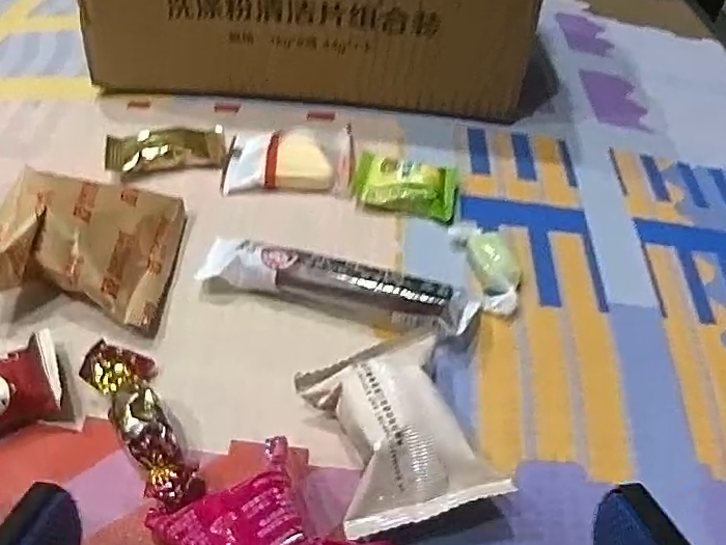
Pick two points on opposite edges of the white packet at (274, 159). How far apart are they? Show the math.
Physical span ~ 5.8 cm
Edge pixels: (227, 160), (351, 159)
Apparent span = sqrt((351 - 227)**2 + (160 - 159)**2) = 124 px
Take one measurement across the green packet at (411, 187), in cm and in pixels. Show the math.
Physical span ~ 4.6 cm
Edge pixels: (354, 176), (457, 197)
Apparent span = sqrt((457 - 354)**2 + (197 - 176)**2) = 105 px
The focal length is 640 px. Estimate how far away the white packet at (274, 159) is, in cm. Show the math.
Depth = focal length * physical span / apparent span = 640 * 5.8 / 124 = 29.9 cm
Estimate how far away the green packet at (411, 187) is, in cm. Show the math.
Depth = focal length * physical span / apparent span = 640 * 4.6 / 105 = 28.0 cm
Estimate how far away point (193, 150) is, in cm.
29.0
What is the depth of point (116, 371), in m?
0.205
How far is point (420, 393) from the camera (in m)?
0.186
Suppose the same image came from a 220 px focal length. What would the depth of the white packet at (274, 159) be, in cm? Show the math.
Depth = focal length * physical span / apparent span = 220 * 5.8 / 124 = 10.3 cm
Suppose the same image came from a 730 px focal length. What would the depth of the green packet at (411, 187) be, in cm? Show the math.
Depth = focal length * physical span / apparent span = 730 * 4.6 / 105 = 32.0 cm
